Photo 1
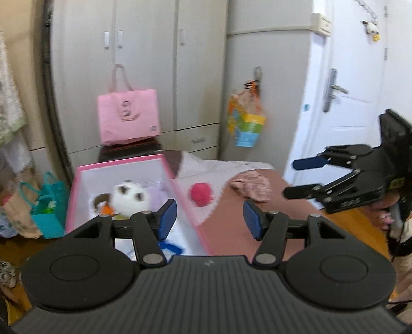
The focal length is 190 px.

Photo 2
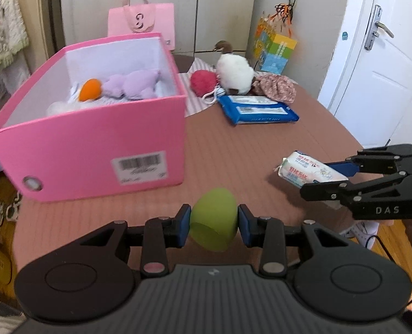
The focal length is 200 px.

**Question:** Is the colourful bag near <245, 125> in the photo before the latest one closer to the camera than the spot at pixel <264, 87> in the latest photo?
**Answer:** No

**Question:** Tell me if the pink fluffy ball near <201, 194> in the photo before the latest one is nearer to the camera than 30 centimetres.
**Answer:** No

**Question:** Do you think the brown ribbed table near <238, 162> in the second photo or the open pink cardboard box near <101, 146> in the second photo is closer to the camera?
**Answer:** The open pink cardboard box

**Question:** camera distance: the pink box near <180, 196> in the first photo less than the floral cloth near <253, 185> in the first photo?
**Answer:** Yes

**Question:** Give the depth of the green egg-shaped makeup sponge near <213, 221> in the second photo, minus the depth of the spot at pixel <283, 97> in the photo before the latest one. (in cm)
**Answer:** -67.6 centimetres

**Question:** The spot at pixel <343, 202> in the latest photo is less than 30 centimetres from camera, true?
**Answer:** Yes

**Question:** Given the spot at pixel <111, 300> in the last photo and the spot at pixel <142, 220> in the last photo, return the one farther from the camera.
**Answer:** The spot at pixel <142, 220> in the last photo

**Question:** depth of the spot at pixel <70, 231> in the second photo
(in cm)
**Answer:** 16.8 centimetres

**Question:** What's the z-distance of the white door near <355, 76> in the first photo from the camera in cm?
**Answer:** 75.7 centimetres

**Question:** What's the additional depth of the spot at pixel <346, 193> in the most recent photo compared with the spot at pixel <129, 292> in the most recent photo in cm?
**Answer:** 9.6 centimetres

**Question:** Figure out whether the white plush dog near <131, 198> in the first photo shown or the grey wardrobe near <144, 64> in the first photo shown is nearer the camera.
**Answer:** The white plush dog

